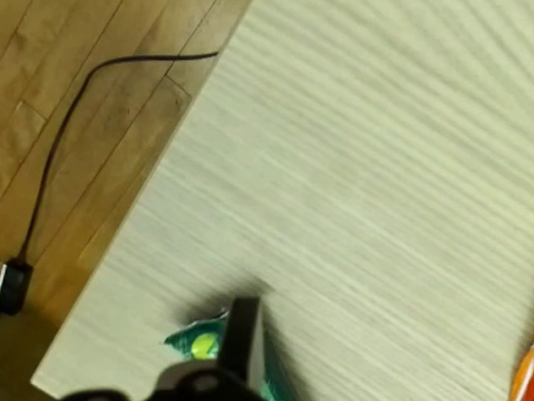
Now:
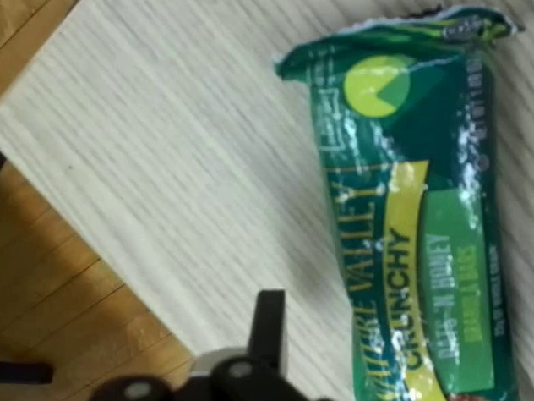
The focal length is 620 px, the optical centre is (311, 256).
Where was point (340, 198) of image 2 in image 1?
hidden
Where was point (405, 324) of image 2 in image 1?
out of view
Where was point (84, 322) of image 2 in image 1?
hidden
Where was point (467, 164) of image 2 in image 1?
hidden
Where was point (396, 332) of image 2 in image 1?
out of view
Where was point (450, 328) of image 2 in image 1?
out of view
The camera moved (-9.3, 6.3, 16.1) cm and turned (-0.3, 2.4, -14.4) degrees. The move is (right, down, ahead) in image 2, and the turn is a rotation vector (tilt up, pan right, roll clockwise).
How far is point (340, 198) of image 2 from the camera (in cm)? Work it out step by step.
In image 1: hidden, so can't triangulate
Depth ≈ 15.4 cm
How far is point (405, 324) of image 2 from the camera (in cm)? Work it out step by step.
In image 1: out of view, so can't triangulate
Depth ≈ 16.2 cm
